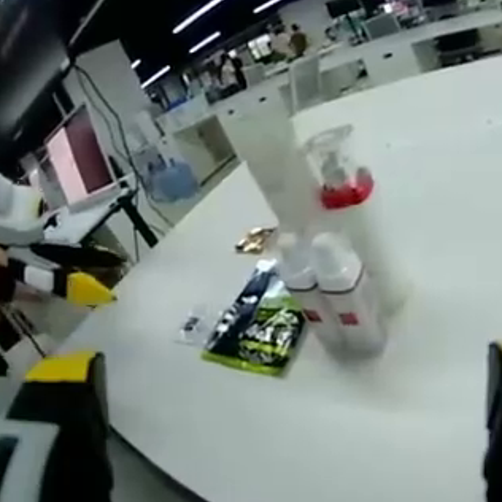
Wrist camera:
Determine whether the small white bottle at <342, 280> is wider than 6 cm. Return JSON. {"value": false}
Work out how far the small white bottle at <342, 280> is from the camera's viewpoint. Answer in cm. Return JSON. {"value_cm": 21.7}
